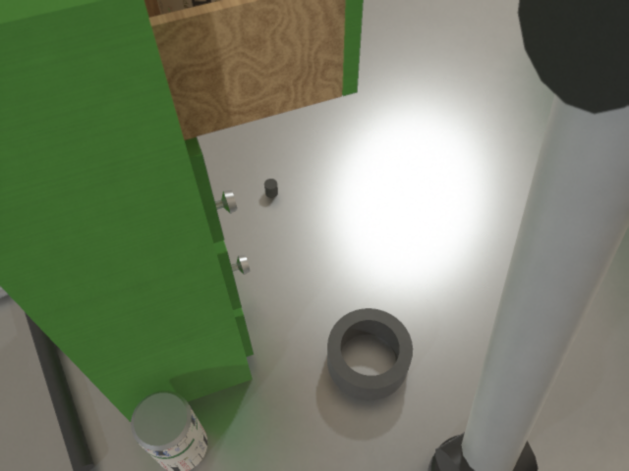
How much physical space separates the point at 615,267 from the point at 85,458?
76.9cm

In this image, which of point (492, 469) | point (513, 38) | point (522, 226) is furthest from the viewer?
point (513, 38)

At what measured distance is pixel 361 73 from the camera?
1131 mm

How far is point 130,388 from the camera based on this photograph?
2.341ft

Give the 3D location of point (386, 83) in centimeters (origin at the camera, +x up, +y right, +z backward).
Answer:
(27.3, 13.0, -111.5)

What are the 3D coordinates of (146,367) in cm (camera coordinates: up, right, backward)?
(-14.6, -18.5, -68.5)

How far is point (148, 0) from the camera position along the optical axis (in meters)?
0.54

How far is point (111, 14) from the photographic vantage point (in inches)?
12.79

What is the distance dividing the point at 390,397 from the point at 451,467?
6.66 inches

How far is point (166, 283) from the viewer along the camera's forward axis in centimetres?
55.7

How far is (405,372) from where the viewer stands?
2.558 ft

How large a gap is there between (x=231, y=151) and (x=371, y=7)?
0.45m

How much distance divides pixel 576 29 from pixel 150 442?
587mm

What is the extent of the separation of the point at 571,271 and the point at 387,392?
0.48 meters

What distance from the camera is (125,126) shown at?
0.39 meters

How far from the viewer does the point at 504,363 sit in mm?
461

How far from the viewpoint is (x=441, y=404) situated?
80.6cm

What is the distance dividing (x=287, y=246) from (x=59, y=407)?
0.38 m

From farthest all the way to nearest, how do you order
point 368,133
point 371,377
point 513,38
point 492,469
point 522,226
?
point 513,38 → point 368,133 → point 371,377 → point 492,469 → point 522,226

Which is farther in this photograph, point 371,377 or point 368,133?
point 368,133

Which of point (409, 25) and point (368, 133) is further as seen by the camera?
point (409, 25)

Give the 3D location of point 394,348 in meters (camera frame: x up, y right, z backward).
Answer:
(-0.153, 0.108, -0.835)
